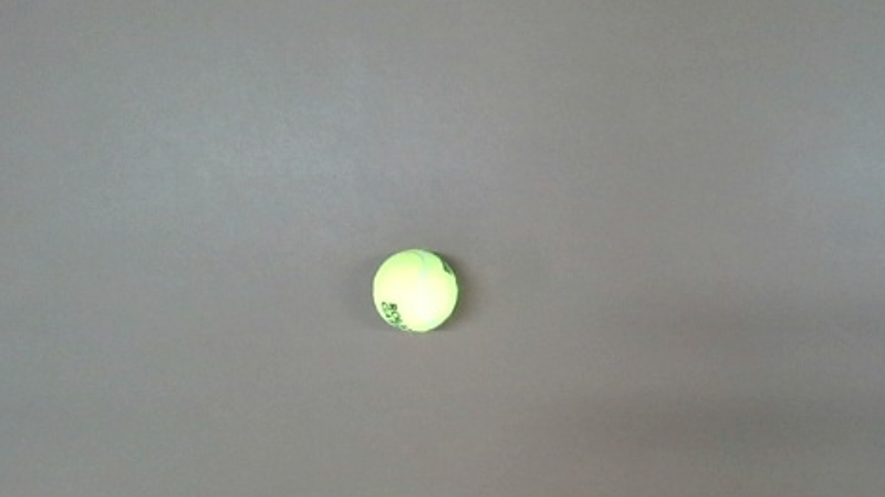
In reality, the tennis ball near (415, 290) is 66 mm wide.
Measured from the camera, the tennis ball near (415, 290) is 580 mm away.
